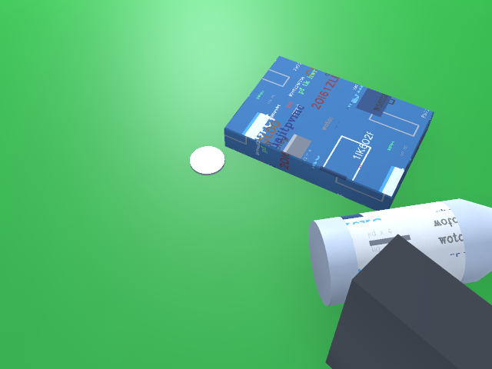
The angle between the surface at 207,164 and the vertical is 90 degrees.
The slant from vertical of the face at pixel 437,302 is 90 degrees.
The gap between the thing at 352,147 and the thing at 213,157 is 0.5 centimeters.
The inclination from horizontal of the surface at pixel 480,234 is 22 degrees.
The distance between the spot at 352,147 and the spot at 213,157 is 9.3 centimeters.
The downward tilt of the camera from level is 54 degrees.
